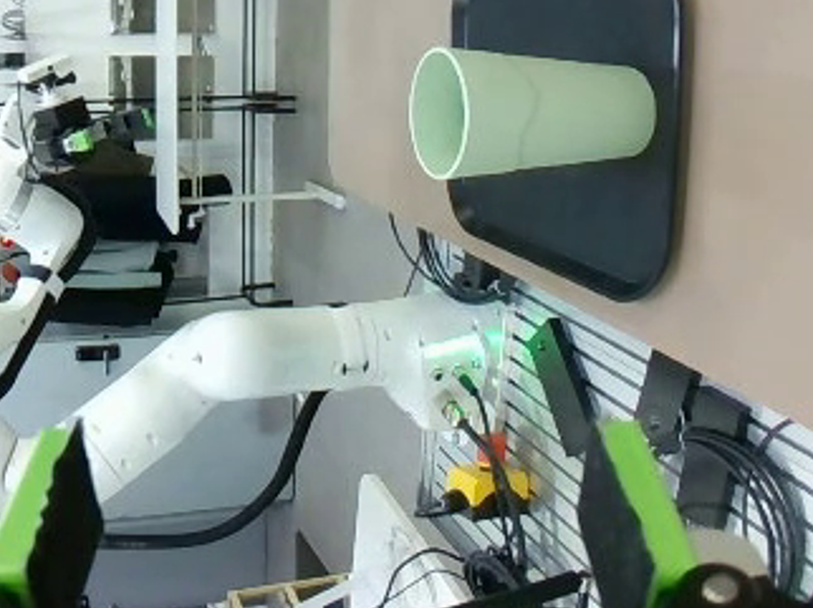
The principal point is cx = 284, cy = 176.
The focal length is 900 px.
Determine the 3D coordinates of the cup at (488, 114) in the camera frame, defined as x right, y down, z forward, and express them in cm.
(12.7, -4.0, 55.2)
